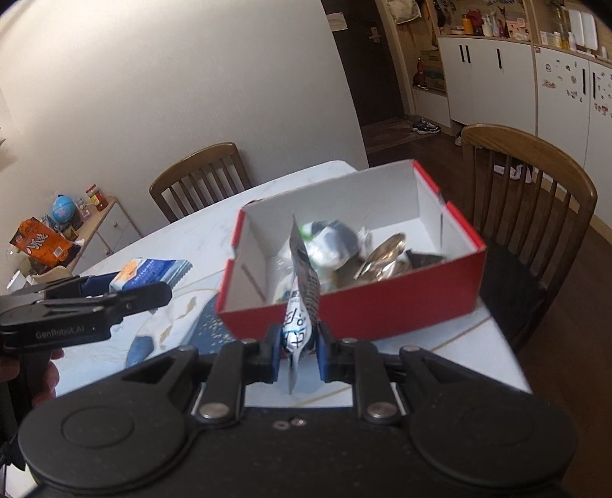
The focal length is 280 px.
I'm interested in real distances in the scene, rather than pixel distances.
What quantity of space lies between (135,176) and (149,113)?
323 millimetres

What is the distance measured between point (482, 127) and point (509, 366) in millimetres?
658

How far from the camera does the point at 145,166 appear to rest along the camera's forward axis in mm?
1184

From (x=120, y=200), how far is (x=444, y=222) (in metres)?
1.474

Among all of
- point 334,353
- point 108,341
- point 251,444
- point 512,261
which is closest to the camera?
point 251,444

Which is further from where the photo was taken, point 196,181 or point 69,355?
point 196,181

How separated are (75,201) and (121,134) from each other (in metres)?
0.463

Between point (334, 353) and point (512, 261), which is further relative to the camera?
point (512, 261)

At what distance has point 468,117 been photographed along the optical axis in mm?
1850

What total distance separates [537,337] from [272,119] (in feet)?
4.899

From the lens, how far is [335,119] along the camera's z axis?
1258 millimetres

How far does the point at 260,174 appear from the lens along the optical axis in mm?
1359

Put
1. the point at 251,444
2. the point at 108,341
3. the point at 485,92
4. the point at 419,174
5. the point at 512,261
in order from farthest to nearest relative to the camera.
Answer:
the point at 485,92 > the point at 512,261 > the point at 108,341 > the point at 419,174 > the point at 251,444

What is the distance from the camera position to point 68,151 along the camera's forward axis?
3.265 ft

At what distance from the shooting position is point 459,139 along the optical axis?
6.709 ft

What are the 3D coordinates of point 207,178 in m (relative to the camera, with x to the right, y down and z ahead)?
(-0.436, -0.393, 1.273)

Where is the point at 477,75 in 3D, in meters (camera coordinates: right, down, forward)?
(1.325, -1.380, 1.470)

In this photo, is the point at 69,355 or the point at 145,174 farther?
the point at 145,174

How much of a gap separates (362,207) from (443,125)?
8.418ft

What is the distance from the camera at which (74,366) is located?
44.8 cm

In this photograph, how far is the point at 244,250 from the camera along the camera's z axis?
39.3cm

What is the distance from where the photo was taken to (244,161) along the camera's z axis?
1296 millimetres

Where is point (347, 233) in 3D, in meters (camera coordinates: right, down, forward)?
(0.065, -0.037, 0.379)
